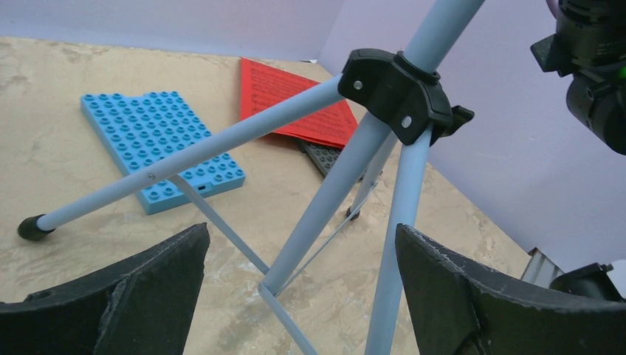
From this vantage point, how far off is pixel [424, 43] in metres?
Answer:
around 0.159 m
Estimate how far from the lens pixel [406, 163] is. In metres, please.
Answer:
around 0.165 m
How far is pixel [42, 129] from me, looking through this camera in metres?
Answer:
around 0.357 m
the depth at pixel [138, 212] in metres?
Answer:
around 0.335 m
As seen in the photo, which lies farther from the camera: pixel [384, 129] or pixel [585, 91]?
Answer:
pixel [585, 91]
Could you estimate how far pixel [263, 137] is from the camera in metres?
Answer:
around 0.530 m
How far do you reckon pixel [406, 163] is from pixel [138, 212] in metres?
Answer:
around 0.295 m
